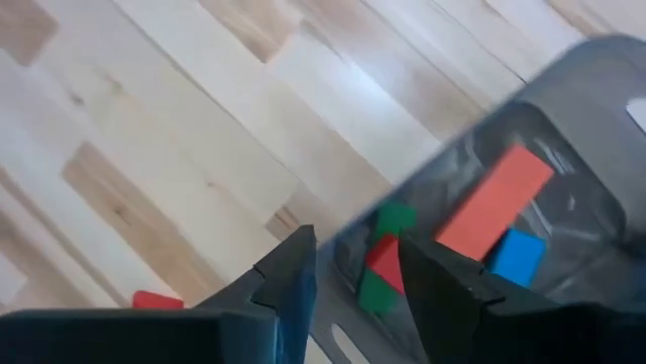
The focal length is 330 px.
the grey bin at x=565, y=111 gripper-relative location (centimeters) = right 14.6 / up 2.5 / forward 12.2
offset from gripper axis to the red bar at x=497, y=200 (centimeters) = right 9.6 / down 2.6
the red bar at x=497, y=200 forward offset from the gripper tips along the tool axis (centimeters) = 9.2
